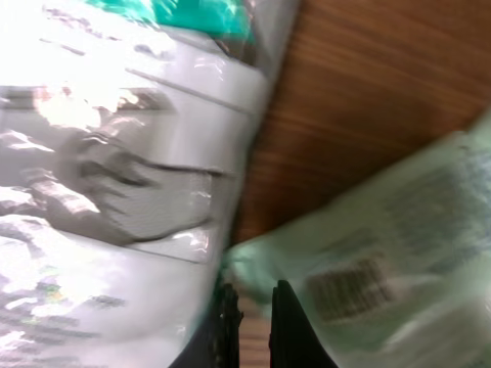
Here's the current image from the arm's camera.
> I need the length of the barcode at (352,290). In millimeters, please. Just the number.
24
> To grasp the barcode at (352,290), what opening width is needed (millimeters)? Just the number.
17
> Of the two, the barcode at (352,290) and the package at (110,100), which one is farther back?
barcode
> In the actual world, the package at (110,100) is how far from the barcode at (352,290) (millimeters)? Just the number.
85
